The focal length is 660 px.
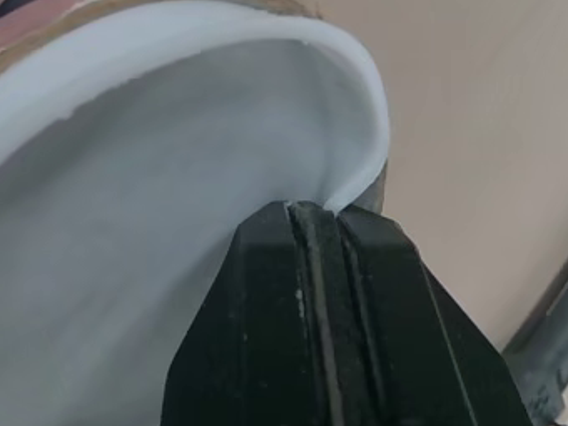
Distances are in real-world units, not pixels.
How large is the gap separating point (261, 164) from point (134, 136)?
0.019 m

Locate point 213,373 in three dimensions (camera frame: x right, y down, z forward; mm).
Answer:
(-7, 15, 65)

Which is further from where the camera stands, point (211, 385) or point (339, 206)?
point (339, 206)

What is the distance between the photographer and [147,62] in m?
0.067

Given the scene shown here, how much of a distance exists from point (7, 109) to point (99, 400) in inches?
1.98

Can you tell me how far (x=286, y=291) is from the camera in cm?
7.0

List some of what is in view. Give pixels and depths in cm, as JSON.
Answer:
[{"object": "whitish translucent lid", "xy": [121, 256], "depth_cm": 9.7}]

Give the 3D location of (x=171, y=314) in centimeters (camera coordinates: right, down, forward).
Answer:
(-1.7, 1.5, 10.0)

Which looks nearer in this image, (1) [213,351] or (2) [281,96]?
(1) [213,351]

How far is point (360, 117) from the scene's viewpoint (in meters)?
0.093

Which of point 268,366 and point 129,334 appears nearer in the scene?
point 268,366

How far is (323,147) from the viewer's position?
9.5 centimetres

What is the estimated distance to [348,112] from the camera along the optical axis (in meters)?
0.092

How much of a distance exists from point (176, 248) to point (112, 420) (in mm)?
27

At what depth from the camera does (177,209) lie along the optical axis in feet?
0.318

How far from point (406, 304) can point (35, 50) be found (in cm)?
4.7

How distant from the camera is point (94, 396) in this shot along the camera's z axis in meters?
0.097

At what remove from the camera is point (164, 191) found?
0.096 meters
